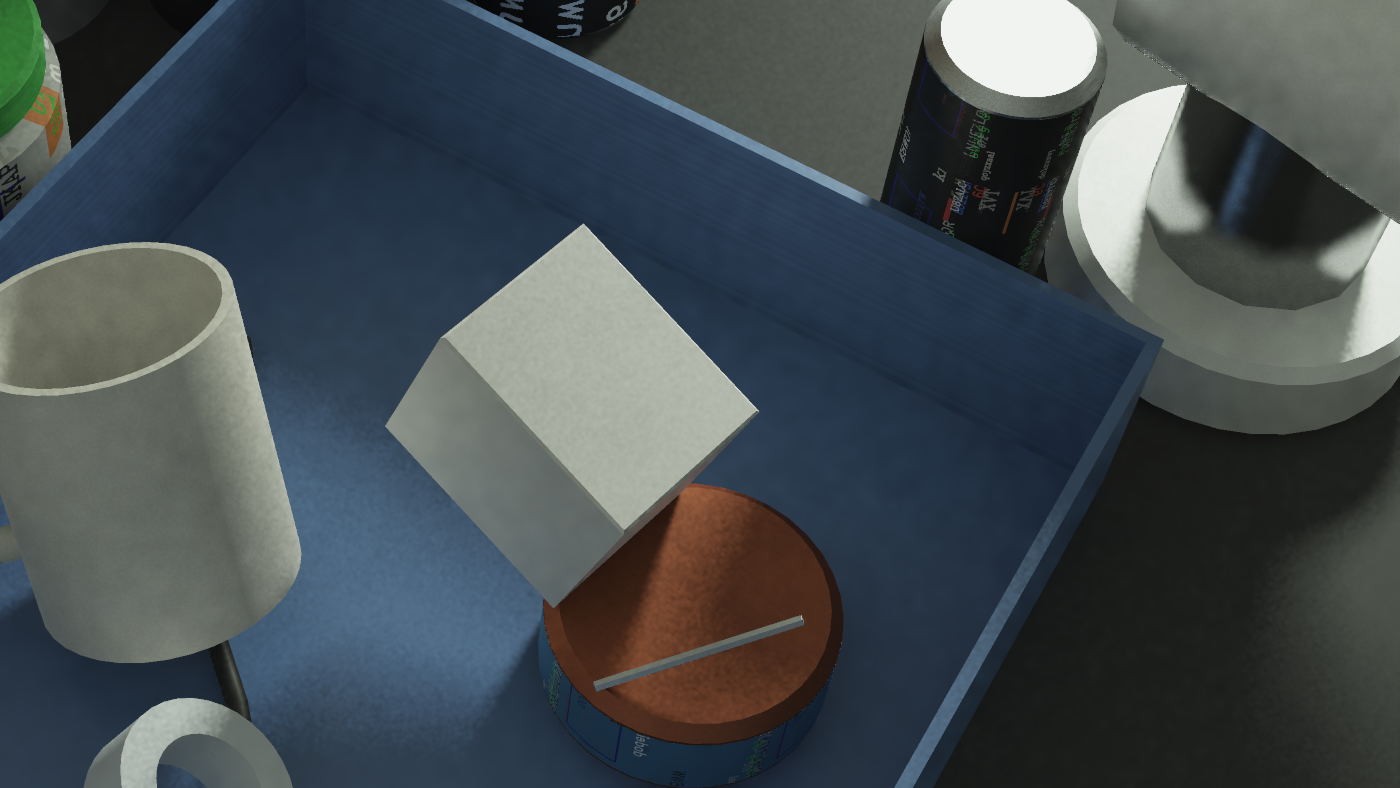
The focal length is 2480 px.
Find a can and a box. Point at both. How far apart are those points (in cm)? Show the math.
Can: at (685, 605), depth ~ 69.5 cm
Box: at (567, 414), depth ~ 64.1 cm
Gap across the image ~ 6.2 cm
Depth gap = 69.5 - 64.1 = 5.4 cm
Straight-line distance = sqrt(gap across the image**2 + depth gap**2) = sqrt(6.2**2 + 5.4**2) = 8.2 cm
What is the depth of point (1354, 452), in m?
0.800
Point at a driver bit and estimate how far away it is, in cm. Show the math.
Location: (699, 653)
Opposite edges: (594, 686), (802, 620)
Span in pixels = sqrt((802 - 594)**2 + (686 - 620)**2) = 218 px
Actual span ~ 6.0 cm
Distance = focal length * actual span / span in pixels = 2480 * 6.0 / 218 = 68.3 cm
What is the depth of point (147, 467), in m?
0.635
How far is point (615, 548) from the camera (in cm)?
67.5
